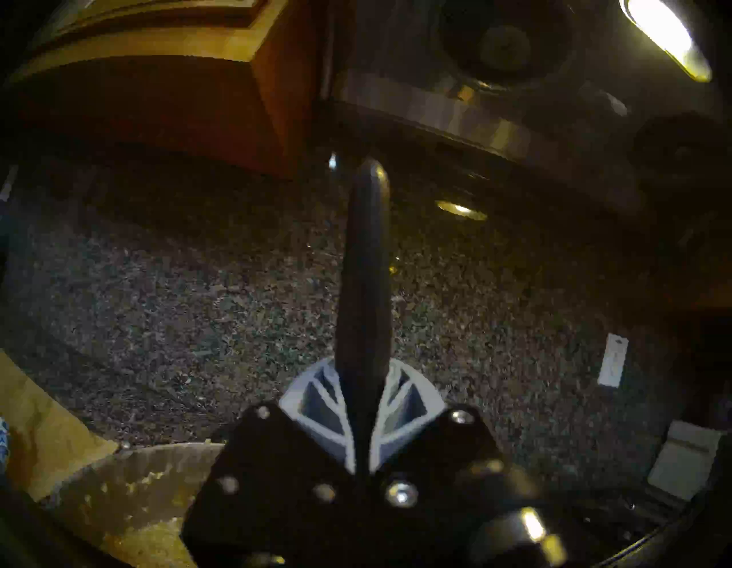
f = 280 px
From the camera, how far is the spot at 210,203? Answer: 50.3 centimeters.
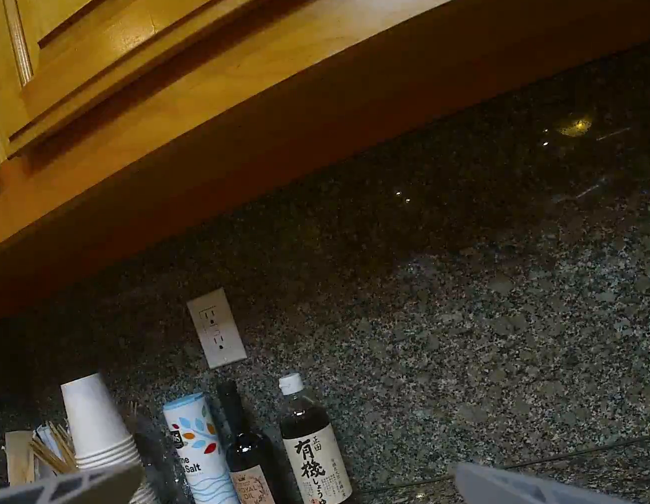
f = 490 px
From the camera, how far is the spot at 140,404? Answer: 76.6 centimeters.
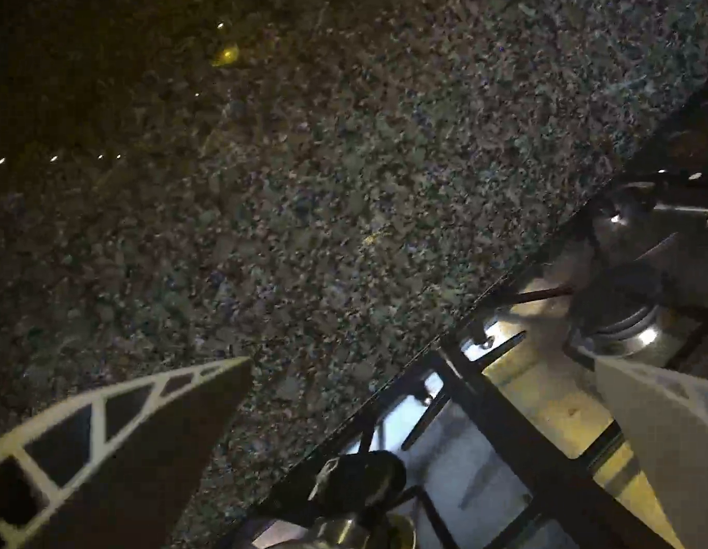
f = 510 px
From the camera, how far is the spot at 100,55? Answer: 45.9 centimeters.
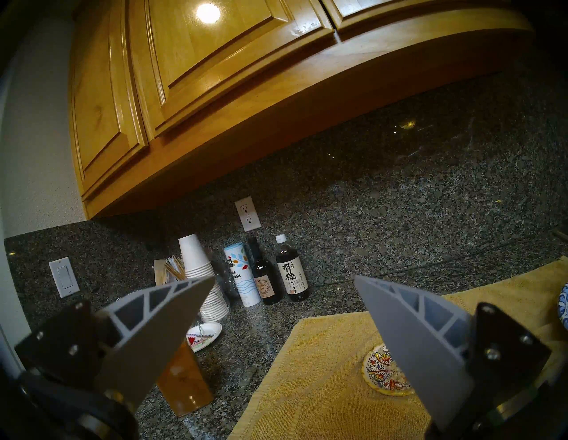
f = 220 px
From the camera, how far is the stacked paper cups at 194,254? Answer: 67.1 centimeters.
